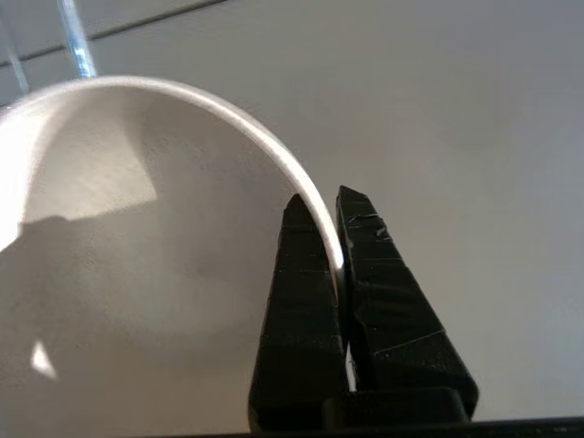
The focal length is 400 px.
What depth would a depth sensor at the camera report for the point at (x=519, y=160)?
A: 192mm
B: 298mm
A

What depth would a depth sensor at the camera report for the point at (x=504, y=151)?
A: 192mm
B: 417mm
A

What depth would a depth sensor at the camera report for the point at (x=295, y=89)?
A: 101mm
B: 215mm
B

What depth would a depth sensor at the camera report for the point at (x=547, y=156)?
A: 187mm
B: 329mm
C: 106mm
A

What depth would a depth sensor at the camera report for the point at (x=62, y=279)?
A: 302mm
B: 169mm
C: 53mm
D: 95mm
B

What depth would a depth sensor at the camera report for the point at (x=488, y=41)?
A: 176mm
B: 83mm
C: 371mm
A

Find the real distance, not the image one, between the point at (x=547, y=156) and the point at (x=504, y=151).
19mm

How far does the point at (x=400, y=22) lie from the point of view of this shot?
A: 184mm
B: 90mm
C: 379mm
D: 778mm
A

